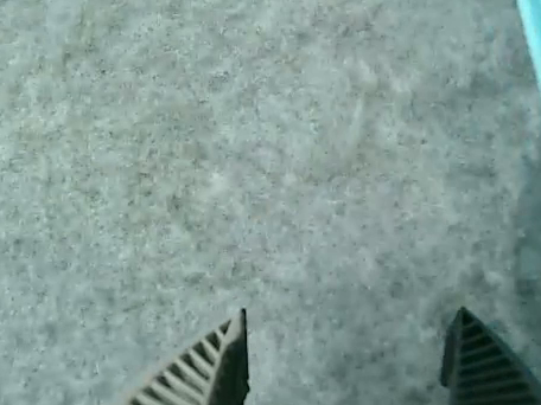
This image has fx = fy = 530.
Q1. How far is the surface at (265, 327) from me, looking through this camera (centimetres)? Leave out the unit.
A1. 16.2

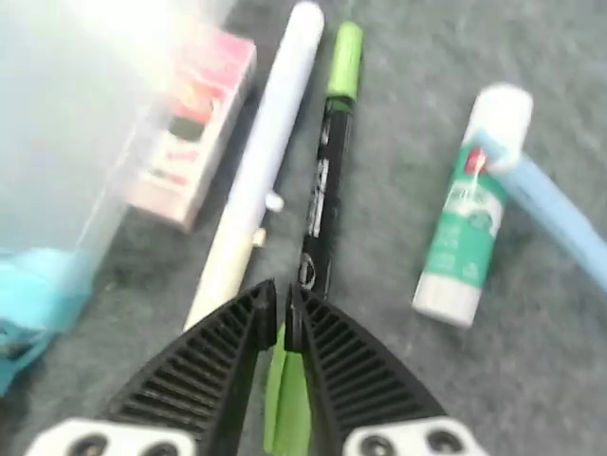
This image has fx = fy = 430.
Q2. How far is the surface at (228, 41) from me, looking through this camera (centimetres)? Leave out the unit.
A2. 12.5

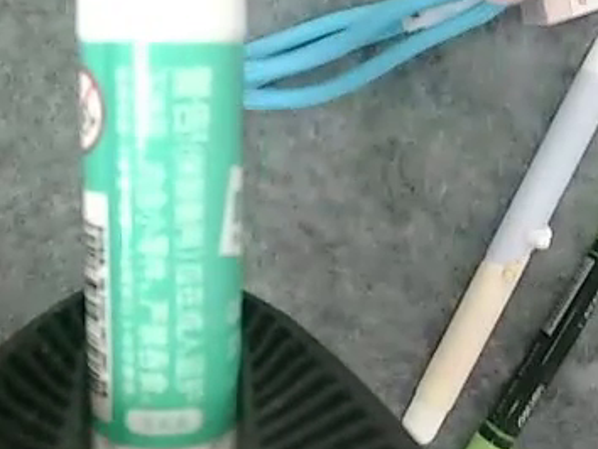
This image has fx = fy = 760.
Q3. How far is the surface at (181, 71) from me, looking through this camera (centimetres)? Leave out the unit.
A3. 9.5

